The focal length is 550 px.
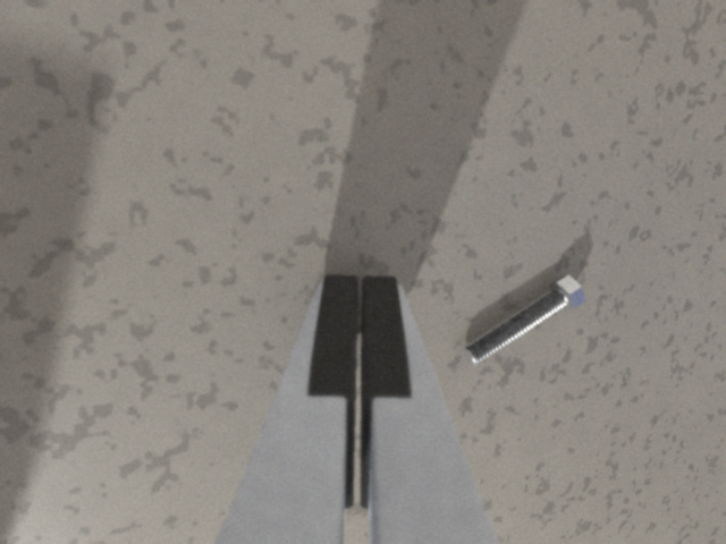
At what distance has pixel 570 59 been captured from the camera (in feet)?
0.414

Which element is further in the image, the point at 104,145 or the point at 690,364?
the point at 690,364

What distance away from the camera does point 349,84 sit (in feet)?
0.355

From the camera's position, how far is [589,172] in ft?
0.451

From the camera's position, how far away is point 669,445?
0.599 ft

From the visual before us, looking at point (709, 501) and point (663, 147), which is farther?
point (709, 501)

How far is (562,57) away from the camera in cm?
12.5

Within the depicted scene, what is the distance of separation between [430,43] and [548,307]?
0.069 meters

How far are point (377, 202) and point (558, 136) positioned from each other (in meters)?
0.049

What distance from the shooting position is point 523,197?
132mm

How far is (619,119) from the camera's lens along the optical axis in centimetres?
13.7

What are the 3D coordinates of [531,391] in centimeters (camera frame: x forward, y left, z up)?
(15.1, -4.6, -3.3)

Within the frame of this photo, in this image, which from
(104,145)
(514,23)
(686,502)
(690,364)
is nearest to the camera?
(104,145)

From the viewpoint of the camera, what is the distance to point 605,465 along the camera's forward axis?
17.2cm

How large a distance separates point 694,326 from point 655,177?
0.055m

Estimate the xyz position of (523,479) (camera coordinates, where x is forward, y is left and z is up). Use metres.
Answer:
(0.160, -0.047, -0.061)
